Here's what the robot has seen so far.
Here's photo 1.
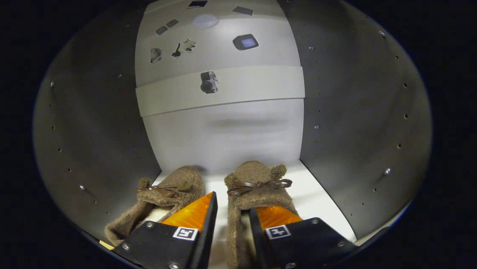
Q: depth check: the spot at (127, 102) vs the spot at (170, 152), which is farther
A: The spot at (170, 152) is the more distant one.
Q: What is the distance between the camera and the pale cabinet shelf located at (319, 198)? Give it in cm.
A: Its depth is about 17.6 cm.
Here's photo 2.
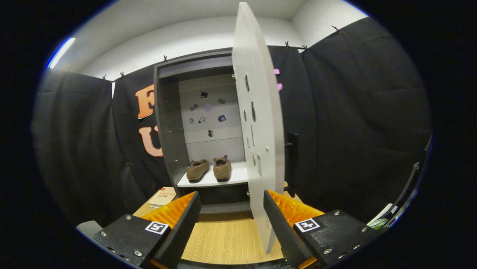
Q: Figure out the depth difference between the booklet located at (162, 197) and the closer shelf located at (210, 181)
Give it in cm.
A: Something like 13.5 cm.
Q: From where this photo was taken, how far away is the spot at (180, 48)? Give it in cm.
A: Roughly 90.3 cm.
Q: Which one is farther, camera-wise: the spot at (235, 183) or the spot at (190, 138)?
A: The spot at (190, 138) is deeper.
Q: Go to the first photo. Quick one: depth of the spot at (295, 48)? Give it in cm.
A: Depth: 20.8 cm.
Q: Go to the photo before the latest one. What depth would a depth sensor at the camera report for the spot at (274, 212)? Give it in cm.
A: It's about 9.6 cm away.
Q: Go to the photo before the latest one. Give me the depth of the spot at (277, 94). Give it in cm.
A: Estimated at 24.0 cm.
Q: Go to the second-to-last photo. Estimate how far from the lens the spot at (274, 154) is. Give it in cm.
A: Looks like 28.4 cm.
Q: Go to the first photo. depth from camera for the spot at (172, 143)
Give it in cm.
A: It's about 26.6 cm away.
